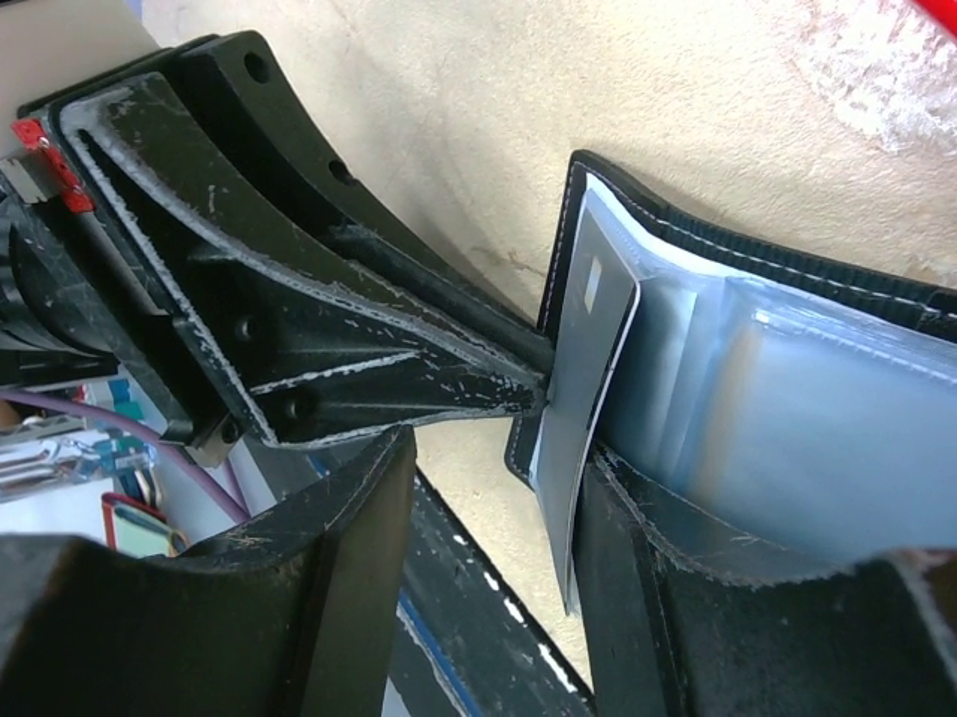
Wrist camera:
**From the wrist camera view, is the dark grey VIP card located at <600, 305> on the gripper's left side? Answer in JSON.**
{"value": false}

